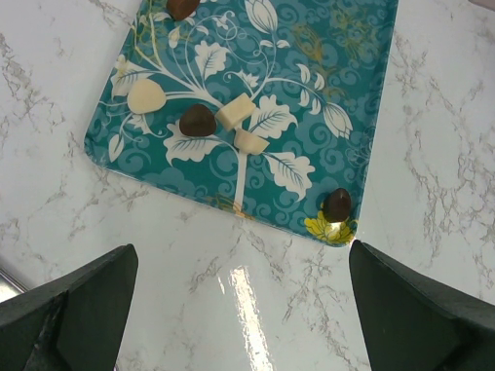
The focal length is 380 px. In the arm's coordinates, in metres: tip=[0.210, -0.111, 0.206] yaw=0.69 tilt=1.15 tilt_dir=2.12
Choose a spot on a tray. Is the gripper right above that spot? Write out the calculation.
Tray: at (296, 39)
Spot straight below the gripper: (178, 280)
Offset right in the picture: about 0.116 m
Offset up in the picture: about 0.260 m
Picture right, in the arm's axes = (cos(yaw), sin(yaw)) = (cos(0.69), sin(0.69)) = (0.771, 0.637)
Picture up, in the arm's axes = (-sin(yaw), cos(yaw)) = (-0.637, 0.771)
Move = offset right * picture right + offset up * picture up = 0.116 * (0.771, 0.637) + 0.260 * (-0.637, 0.771) = (-0.076, 0.274) m
New position = tip + move = (0.210, -0.111) + (-0.076, 0.274) = (0.134, 0.163) m
Length of the move = sqrt((-0.076)^2 + 0.274^2) = 0.284 m
Lined up (within 0.02 m)? 0.284 >= 0.02, so no
